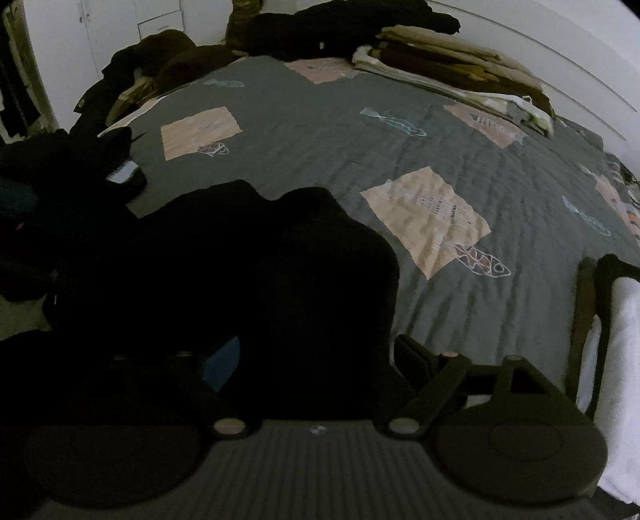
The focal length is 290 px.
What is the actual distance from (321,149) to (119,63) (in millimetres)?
1061

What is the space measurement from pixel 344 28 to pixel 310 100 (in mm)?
407

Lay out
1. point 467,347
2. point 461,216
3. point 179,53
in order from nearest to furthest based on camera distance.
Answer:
point 467,347, point 461,216, point 179,53

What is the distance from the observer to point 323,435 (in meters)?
0.05

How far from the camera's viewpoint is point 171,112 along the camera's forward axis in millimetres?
668

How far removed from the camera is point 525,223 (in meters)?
0.46

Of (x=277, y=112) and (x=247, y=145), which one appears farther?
(x=277, y=112)

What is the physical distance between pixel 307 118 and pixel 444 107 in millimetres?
421

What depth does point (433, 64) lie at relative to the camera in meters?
0.73

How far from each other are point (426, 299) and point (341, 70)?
0.84m

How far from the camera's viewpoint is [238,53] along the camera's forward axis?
3.449ft

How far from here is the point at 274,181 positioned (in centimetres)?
48.7

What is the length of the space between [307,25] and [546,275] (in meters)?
1.07

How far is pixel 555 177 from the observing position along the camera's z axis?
1.851 feet

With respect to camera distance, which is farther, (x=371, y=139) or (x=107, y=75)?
(x=107, y=75)

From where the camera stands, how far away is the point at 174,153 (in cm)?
54.4

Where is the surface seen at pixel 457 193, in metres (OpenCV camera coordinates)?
(0.258, -0.138, 0.491)

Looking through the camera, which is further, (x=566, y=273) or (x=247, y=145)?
(x=247, y=145)

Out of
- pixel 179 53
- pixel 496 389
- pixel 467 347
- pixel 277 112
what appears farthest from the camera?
pixel 179 53

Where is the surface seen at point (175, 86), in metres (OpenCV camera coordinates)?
(-0.484, -0.623, 0.794)

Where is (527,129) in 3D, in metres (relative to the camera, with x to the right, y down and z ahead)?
(0.681, -0.450, 0.702)

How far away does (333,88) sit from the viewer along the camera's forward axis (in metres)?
0.74

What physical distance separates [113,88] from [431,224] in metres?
1.25
